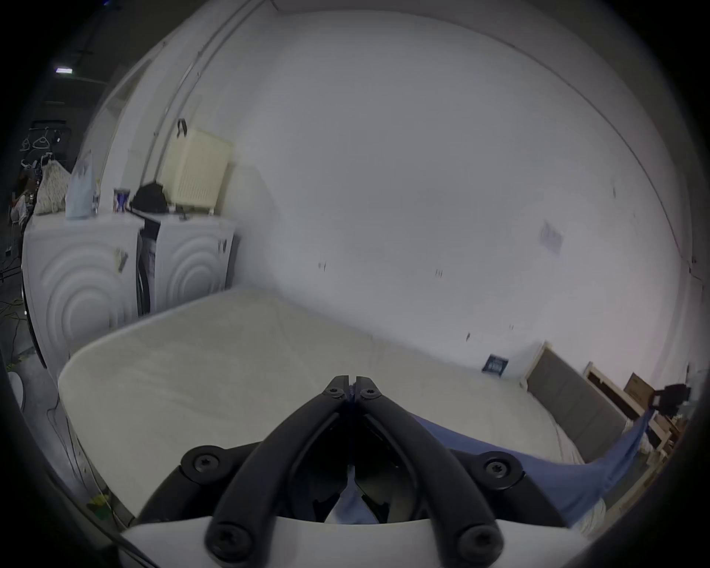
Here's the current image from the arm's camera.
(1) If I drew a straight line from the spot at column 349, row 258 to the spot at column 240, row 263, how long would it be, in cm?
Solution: approximately 77.7 cm
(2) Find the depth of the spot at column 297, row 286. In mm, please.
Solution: approximately 1272 mm
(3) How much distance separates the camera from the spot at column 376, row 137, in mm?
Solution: approximately 1035 mm
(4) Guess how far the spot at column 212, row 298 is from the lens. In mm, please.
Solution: approximately 871 mm
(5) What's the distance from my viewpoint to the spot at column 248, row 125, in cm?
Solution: approximately 113.8 cm
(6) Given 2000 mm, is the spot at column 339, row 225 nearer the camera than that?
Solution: yes
